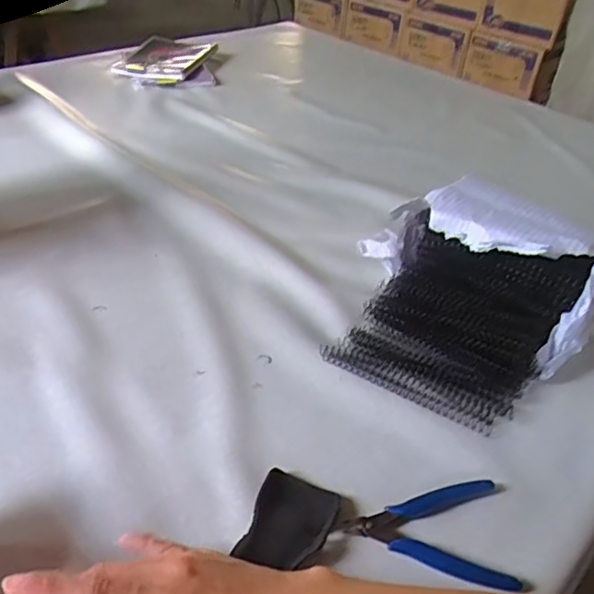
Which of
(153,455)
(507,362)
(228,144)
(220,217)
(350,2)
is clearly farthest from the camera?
(350,2)

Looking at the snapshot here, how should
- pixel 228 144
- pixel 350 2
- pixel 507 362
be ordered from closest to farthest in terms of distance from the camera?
pixel 507 362, pixel 228 144, pixel 350 2

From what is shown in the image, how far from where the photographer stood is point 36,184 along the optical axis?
75.8cm

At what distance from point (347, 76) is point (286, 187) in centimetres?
41.2

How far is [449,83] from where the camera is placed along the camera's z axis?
39.00 inches

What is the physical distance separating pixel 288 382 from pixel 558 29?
59.03 inches

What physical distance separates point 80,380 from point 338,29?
79.04 inches

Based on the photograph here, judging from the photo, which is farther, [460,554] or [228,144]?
[228,144]

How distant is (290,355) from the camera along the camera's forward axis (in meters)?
0.545

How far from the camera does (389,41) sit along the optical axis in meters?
1.977

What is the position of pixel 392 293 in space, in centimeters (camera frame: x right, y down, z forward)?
(10.1, -0.3, 58.4)

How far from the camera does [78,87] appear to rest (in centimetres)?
103.2

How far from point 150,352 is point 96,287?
12.0 centimetres

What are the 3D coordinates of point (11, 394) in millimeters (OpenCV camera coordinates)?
(-255, 87, 495)

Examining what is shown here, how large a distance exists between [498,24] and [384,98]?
961mm

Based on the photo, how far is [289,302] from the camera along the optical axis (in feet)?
2.015

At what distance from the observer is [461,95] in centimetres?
100.1

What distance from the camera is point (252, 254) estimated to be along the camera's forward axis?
67.4 centimetres

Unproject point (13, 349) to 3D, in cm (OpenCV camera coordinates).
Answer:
(-27.3, 5.0, 53.4)

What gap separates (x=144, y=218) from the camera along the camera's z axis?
28.17 inches

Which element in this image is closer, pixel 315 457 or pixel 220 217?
pixel 315 457

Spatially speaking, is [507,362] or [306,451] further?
[507,362]

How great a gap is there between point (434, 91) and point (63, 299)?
74.8cm
